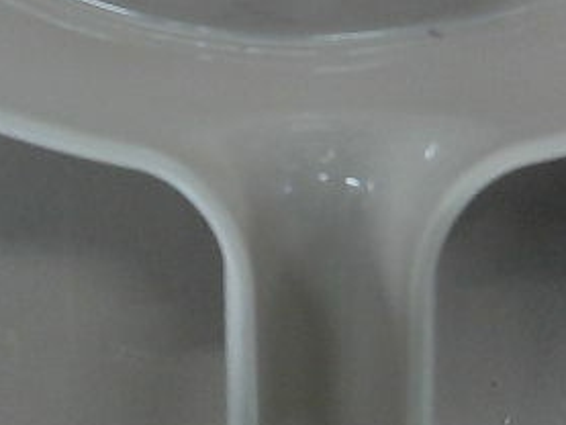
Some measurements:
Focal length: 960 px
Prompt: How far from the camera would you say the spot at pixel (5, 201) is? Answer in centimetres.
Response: 21.0 cm.

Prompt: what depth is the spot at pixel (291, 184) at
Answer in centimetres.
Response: 15.3 cm.

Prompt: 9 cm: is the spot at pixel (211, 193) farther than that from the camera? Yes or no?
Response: Yes.

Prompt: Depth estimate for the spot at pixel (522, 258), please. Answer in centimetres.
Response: 21.3 cm.

